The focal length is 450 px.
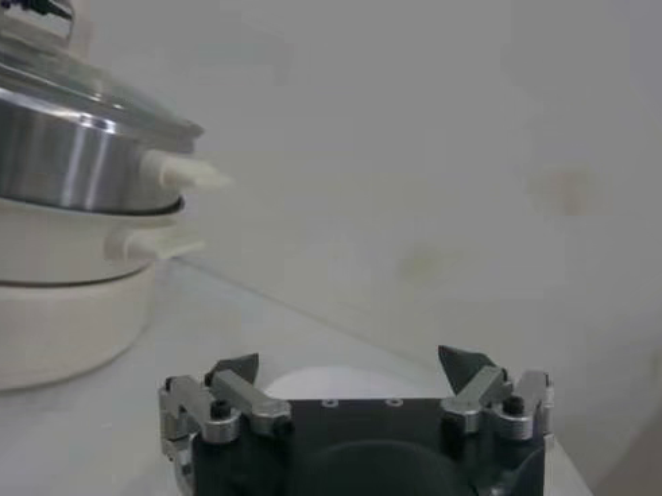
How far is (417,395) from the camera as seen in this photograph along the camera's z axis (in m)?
0.56

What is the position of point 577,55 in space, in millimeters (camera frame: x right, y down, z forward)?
(323, -251, 581)

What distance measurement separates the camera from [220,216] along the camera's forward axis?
2.233 ft

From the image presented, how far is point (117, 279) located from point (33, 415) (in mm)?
112

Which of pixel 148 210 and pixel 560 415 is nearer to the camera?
pixel 148 210

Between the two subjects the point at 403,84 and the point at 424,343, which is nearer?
the point at 403,84

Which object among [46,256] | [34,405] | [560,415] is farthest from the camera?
[560,415]

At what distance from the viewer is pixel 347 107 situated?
0.63m

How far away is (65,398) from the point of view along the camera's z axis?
34.1 centimetres

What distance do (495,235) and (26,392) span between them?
1.873 feet

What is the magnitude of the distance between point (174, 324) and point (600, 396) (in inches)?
24.39

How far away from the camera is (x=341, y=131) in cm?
63.7

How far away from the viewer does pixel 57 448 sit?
0.30 meters

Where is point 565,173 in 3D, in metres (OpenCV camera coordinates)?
(0.322, -0.102, 0.608)

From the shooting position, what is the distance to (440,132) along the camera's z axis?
2.032ft

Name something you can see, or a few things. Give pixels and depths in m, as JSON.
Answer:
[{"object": "steel basket", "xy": [16, 151], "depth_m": 0.260}]

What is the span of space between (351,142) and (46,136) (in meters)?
0.43

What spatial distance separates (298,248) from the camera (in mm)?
674
